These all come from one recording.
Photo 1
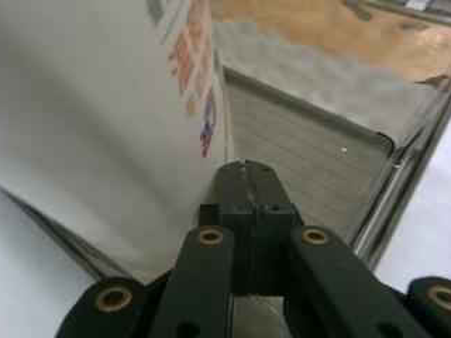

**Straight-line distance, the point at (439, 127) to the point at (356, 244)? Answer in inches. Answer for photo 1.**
2.9 in

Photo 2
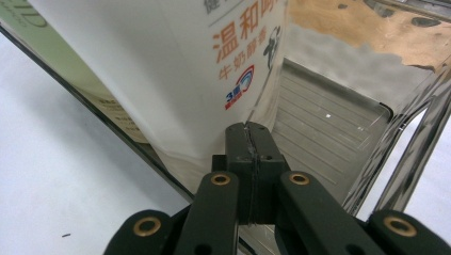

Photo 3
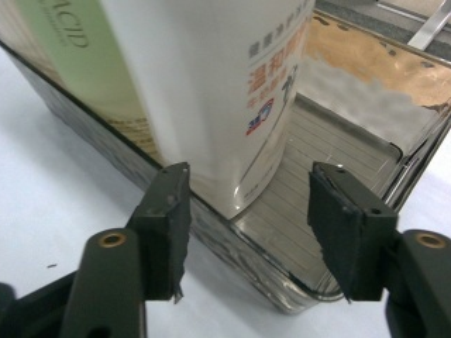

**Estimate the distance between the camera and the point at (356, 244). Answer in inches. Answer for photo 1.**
6.1 in

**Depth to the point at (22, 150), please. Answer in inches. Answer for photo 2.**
7.8 in

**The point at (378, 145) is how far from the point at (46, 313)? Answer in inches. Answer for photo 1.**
8.0 in

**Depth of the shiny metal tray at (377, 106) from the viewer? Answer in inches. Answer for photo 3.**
8.6 in

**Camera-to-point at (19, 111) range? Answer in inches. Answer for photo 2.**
8.7 in

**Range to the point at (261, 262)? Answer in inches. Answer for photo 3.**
5.0 in

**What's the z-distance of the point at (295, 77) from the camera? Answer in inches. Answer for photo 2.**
8.1 in

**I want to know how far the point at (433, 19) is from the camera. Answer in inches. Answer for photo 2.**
4.9 in

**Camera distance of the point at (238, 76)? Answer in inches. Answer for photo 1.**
8.7 in

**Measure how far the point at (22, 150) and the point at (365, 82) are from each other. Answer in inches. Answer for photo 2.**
11.4 in

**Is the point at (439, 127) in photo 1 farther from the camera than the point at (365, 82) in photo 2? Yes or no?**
no

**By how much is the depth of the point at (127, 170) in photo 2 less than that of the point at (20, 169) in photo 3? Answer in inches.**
2.1 in

